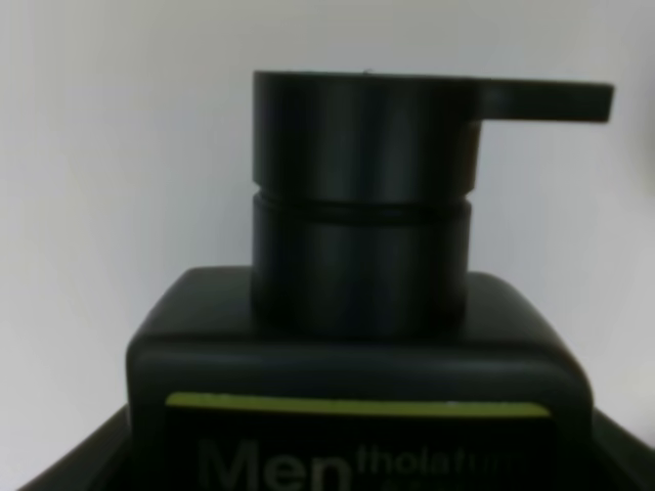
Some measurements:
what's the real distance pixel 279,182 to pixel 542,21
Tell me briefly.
Roughly 118mm in a straight line.

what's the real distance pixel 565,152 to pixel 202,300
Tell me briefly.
Roughly 121mm in a straight line.

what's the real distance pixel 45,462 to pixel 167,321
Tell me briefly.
Roughly 136mm in a straight line.

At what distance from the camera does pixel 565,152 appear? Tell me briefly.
174mm from the camera.

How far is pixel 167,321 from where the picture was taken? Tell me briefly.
Depth: 86mm.

